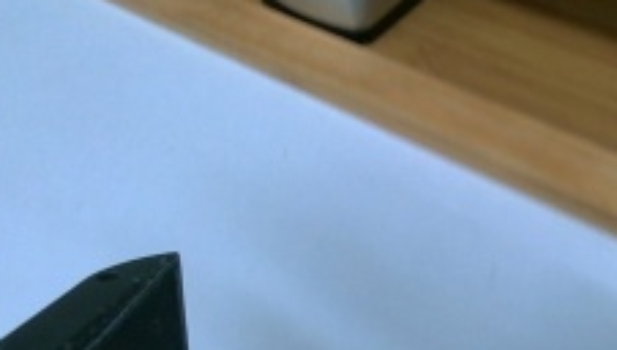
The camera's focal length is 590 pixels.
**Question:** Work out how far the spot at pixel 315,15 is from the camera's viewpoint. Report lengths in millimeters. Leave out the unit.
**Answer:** 217

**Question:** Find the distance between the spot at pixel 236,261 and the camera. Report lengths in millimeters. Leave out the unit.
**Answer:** 166

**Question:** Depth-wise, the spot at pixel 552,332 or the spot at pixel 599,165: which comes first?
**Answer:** spot at pixel 552,332

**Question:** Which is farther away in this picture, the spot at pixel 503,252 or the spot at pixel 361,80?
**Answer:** spot at pixel 361,80

